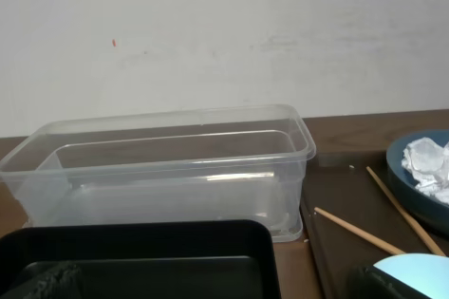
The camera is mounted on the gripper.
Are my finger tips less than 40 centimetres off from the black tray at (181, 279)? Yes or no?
yes

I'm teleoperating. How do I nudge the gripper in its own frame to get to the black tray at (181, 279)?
3.1 centimetres left, 15.0 centimetres down and 14.8 centimetres forward

